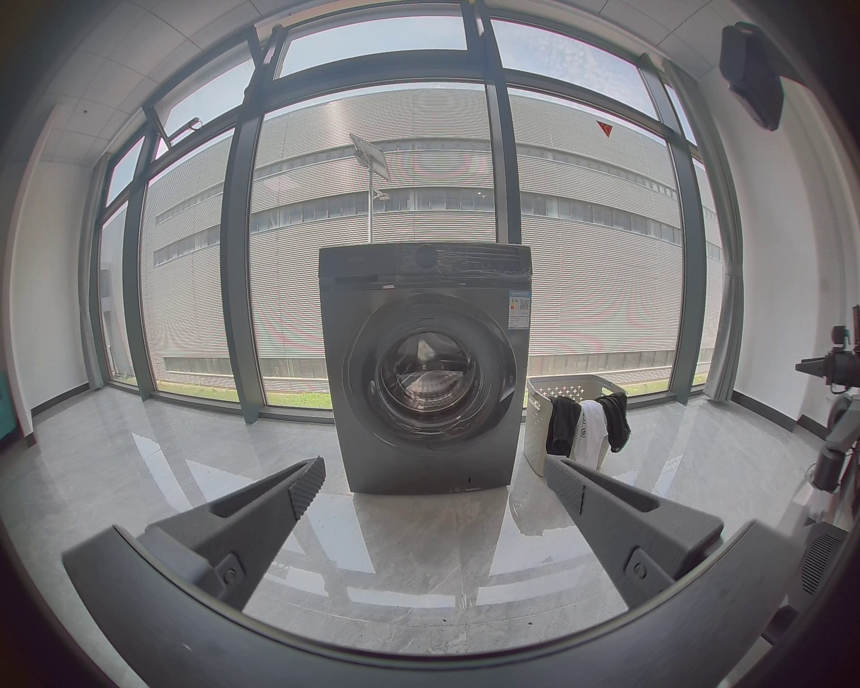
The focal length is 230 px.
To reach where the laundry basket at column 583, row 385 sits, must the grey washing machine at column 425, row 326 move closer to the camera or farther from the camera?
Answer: Farther.
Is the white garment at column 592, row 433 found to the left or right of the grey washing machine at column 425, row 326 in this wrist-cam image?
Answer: Right.
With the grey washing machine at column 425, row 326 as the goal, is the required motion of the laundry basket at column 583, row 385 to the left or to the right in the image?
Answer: Left.
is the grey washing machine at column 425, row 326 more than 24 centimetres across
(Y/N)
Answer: Y.
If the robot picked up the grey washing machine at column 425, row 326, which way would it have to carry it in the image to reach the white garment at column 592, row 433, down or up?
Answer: Down.
